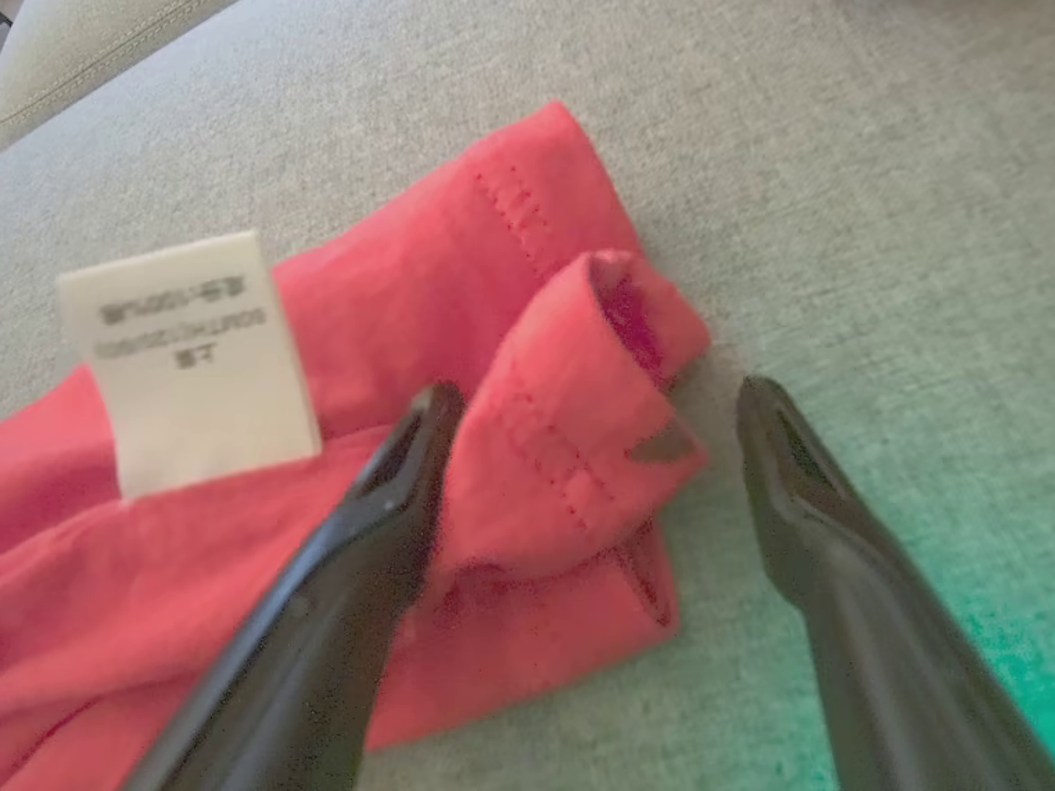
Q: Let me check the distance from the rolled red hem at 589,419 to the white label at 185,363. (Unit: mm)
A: 57 millimetres
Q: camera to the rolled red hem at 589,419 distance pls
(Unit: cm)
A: 8.4 centimetres
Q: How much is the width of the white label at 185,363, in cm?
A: 2.7 centimetres
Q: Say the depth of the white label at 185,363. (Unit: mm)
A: 93 millimetres
